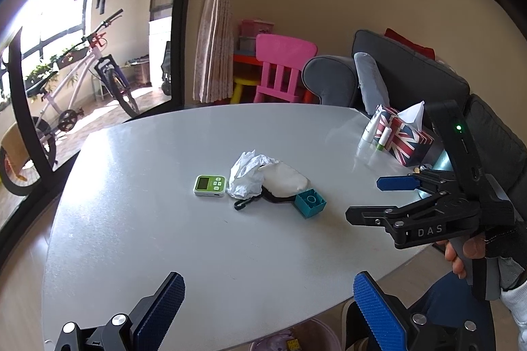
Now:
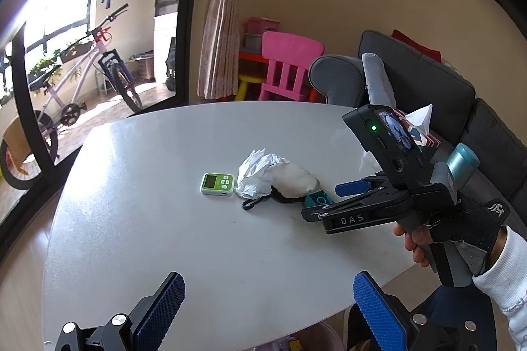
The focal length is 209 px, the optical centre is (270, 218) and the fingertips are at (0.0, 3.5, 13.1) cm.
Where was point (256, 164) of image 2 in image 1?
[246, 165]
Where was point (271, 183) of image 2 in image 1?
[261, 183]
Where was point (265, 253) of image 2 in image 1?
[256, 251]
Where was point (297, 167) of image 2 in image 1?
[287, 167]
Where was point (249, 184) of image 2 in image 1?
[240, 185]
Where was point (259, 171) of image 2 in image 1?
[249, 171]
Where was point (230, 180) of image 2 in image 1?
[222, 181]
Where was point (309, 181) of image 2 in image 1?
[299, 180]
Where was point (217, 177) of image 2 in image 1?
[209, 179]
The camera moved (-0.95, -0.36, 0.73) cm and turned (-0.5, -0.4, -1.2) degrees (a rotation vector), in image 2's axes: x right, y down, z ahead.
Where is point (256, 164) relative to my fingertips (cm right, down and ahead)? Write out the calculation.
Same point in image 1: (246, 165)
Lens distortion: small
Corrected for the turn = (246, 165) rotated by (0.5, 0.4, 1.2) degrees = (249, 163)
Parallax in x = 249 − 256 = -7 px, too small to triangulate
Depth ≈ 25.9 cm
Right of the camera = (x − centre x) × depth ÷ focal length = (256 − 270) × 25.9 ÷ 209 = -1.7 cm
Down from the camera = (y − centre y) × depth ÷ focal length = (164 − 218) × 25.9 ÷ 209 = -6.7 cm
Offset = (right, down, depth) − fingertips = (-1.7, -6.7, 25.9) − (0.0, 3.5, 13.1) = (-1.7, -10.2, 12.8) cm
Would closing now pinch that exact spot? no
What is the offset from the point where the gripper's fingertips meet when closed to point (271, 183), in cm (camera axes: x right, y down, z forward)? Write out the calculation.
Same point in image 1: (261, 183)
Lens distortion: small
Corrected for the turn = (261, 183) rotated by (0.5, 0.4, 1.2) degrees = (263, 181)
Parallax in x = 263 − 271 = -8 px, too small to triangulate
Depth ≈ 27.3 cm
Right of the camera = (x − centre x) × depth ÷ focal length = (271 − 270) × 27.3 ÷ 209 = 0.1 cm
Down from the camera = (y − centre y) × depth ÷ focal length = (183 − 218) × 27.3 ÷ 209 = -4.6 cm
Offset = (right, down, depth) − fingertips = (0.1, -4.6, 27.3) − (0.0, 3.5, 13.1) = (0.1, -8.1, 14.2) cm
Would closing now pinch that exact spot? no
